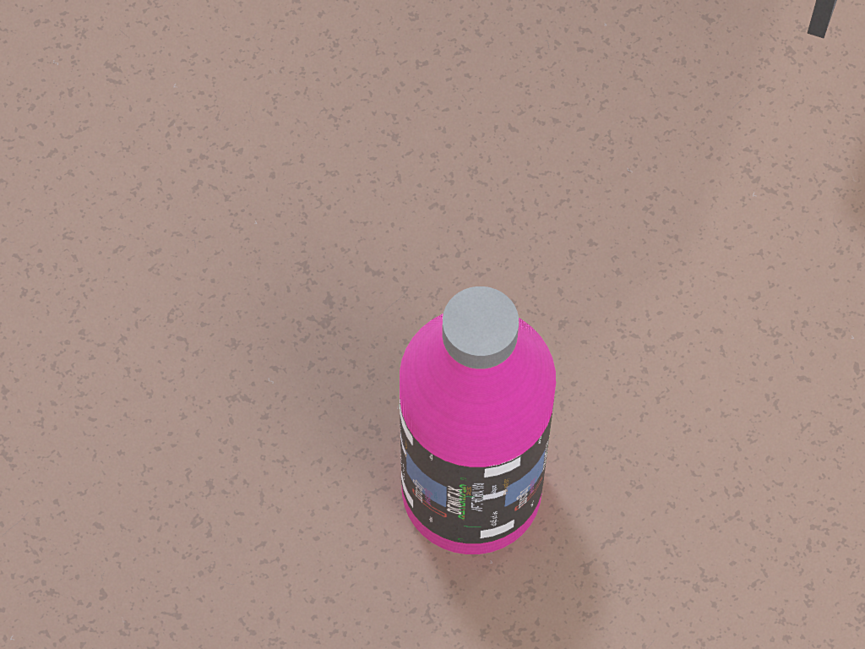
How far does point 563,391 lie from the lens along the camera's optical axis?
1.130 m

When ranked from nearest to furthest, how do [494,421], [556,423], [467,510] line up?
[494,421] → [467,510] → [556,423]

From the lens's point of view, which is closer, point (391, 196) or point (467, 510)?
point (467, 510)

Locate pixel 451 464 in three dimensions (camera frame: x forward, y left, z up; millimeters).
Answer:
(998, -8, -58)

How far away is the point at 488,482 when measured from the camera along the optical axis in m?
1.013

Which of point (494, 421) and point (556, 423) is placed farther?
point (556, 423)

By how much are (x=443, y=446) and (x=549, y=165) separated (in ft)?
0.791

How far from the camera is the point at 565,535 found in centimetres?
110.1

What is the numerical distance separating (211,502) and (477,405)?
19.3 cm

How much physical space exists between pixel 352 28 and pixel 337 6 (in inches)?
0.60

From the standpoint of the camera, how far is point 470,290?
946 millimetres

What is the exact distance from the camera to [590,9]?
1217 mm

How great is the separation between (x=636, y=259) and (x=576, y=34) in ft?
0.424

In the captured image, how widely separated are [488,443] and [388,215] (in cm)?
22.1

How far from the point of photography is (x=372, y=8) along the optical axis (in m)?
1.217

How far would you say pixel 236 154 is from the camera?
3.879ft

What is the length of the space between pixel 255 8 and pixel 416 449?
0.308 meters

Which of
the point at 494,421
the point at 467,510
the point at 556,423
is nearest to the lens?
the point at 494,421

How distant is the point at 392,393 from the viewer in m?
1.130

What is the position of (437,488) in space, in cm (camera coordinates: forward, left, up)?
(103.2, -0.2, -7.1)

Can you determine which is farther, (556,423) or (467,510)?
(556,423)

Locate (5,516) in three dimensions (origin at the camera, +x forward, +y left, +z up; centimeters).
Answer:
(110.3, 19.6, -8.8)

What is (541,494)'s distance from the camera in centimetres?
109.1
